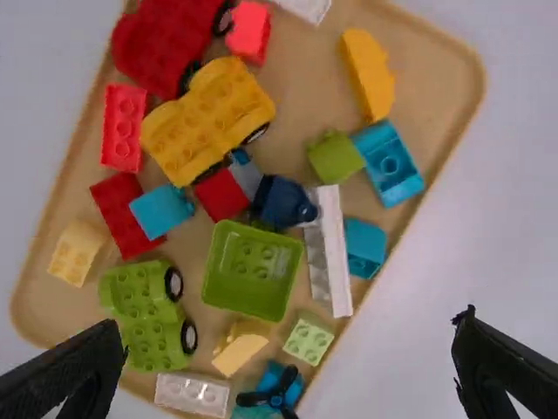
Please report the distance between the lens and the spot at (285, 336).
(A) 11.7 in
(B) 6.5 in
(A) 11.7 in
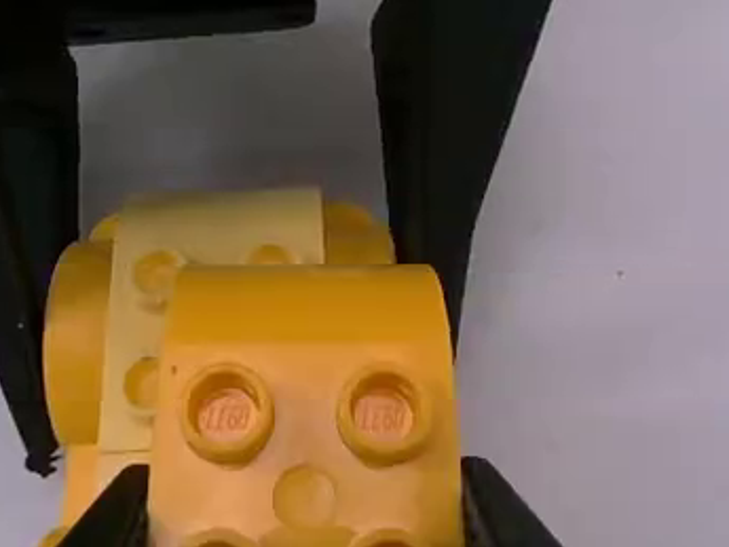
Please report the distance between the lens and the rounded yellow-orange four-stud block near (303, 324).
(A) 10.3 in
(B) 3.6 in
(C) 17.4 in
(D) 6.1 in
(B) 3.6 in
